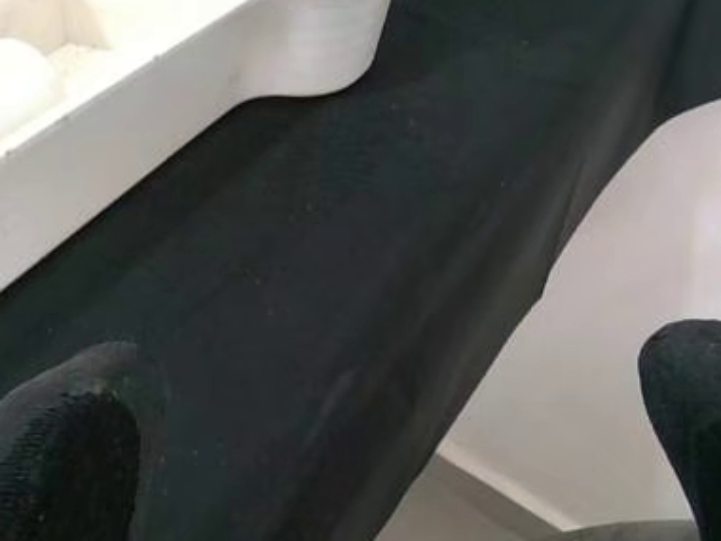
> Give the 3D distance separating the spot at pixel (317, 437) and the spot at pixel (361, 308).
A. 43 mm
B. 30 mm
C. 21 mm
A
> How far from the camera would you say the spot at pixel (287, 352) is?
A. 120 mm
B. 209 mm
B
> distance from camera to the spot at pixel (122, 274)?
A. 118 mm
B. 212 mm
B
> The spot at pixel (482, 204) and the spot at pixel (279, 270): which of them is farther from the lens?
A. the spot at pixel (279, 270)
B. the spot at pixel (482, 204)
B
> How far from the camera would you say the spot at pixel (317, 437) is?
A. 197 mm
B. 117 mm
A
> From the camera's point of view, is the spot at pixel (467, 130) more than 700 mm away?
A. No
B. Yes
A
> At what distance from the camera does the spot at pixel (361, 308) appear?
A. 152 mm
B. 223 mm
B
